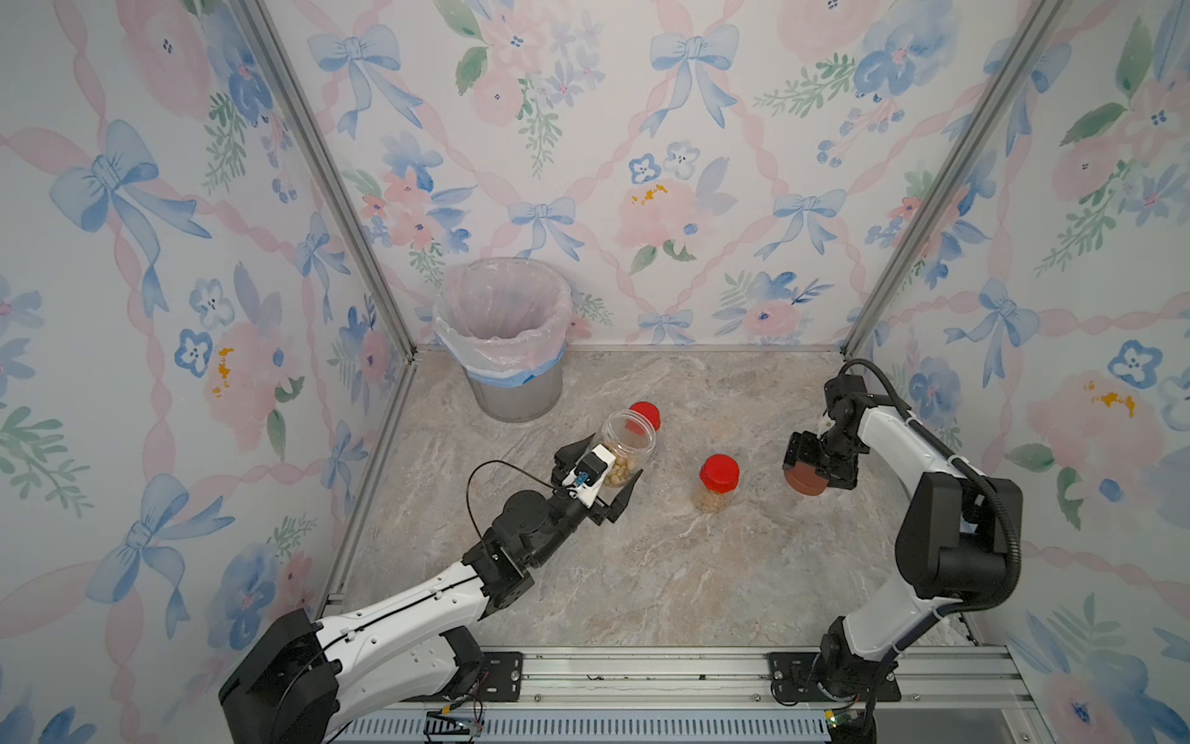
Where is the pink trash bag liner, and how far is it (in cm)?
(506, 321), 106.9 cm
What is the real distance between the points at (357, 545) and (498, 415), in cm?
38.4
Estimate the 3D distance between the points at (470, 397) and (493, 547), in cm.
54.5
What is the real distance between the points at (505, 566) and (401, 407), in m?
0.68
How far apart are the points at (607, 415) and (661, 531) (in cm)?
30.5
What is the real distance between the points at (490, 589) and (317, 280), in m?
0.70
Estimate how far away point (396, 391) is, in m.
1.20
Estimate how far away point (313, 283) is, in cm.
87.4
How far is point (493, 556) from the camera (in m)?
0.61
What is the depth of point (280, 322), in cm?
77.5
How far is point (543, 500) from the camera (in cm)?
57.6
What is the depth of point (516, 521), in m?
0.56
